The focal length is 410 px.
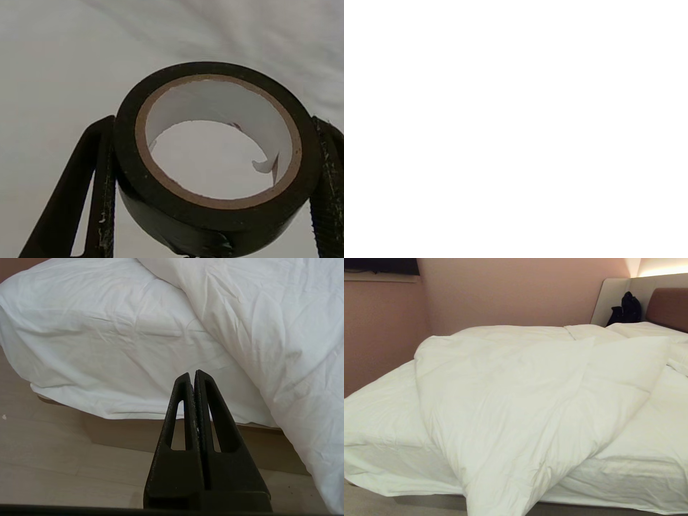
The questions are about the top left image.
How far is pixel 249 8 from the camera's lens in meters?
0.415

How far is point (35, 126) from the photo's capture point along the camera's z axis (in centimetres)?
40.5

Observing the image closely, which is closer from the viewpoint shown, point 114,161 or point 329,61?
point 114,161

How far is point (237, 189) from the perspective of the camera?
14.39 inches

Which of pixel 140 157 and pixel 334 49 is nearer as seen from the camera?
pixel 140 157

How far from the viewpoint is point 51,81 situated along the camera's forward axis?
1.419ft

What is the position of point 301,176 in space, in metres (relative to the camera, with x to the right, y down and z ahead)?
(0.031, 0.012, 0.099)

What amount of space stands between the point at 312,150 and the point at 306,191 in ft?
0.040

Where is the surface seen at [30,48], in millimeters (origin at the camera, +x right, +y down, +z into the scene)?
(-153, -87, 455)

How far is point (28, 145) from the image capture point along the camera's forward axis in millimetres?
393

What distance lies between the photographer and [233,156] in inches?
15.00

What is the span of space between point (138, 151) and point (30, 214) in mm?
289

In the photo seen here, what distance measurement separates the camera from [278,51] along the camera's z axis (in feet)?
1.350

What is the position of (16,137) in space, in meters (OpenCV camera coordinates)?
(-0.148, 0.009, 0.397)

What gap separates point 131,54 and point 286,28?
163 mm

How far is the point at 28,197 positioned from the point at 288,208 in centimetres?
31.7

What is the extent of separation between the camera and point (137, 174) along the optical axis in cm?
9.8

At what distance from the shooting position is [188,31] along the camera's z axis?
42.9cm

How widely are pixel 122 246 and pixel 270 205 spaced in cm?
27.3

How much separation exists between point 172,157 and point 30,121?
5.67 inches

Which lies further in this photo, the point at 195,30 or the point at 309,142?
the point at 195,30
